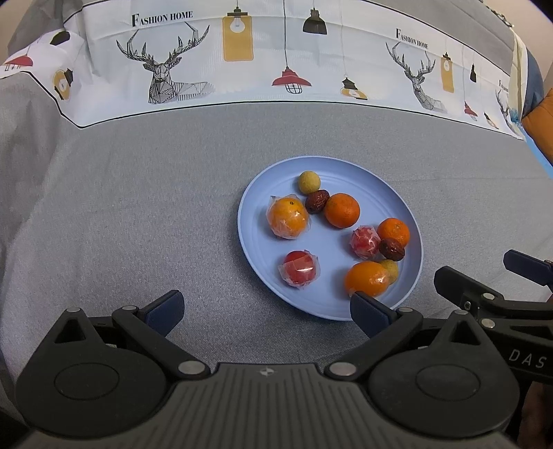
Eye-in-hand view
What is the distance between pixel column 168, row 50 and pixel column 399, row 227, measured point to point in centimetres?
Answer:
51.9cm or so.
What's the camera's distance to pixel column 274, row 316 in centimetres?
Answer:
That's 21.7cm.
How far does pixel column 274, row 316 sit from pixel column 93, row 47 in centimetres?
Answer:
My estimate is 59.7cm.
